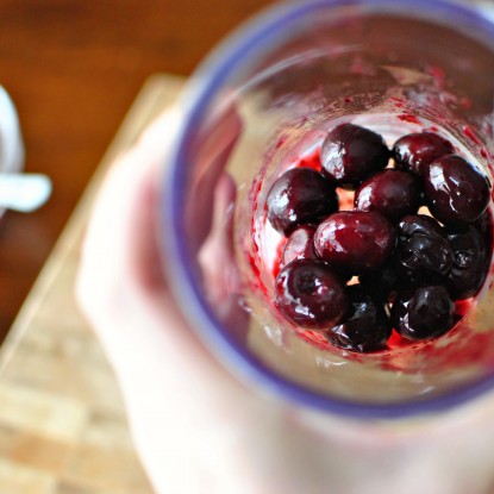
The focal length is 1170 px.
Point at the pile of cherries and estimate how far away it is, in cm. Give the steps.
Location: (381, 238)
Edges: (286, 317), (469, 164)
Span in the image = √((469 − 286)² + (317 − 164)²) = 239 px
Actual span ≈ 6.0 cm
Depth = focal length × actual span / span in the image = 1170 × 6.0 / 239 = 29.4 cm
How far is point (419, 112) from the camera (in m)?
0.306
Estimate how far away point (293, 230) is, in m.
0.303
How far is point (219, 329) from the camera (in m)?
0.248
